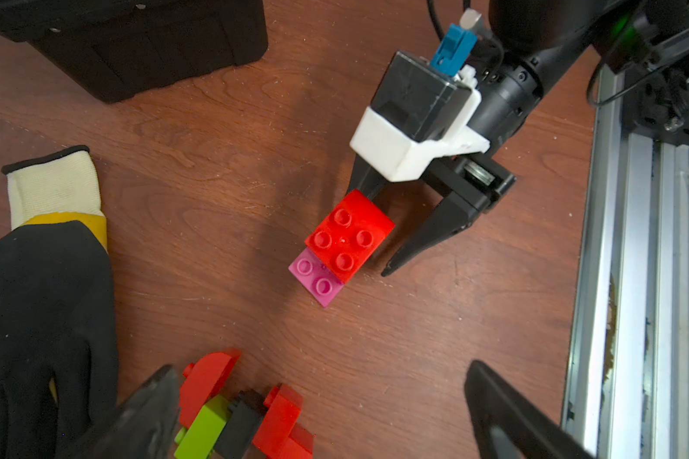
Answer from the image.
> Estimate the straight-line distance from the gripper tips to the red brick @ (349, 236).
My estimate: 83mm.
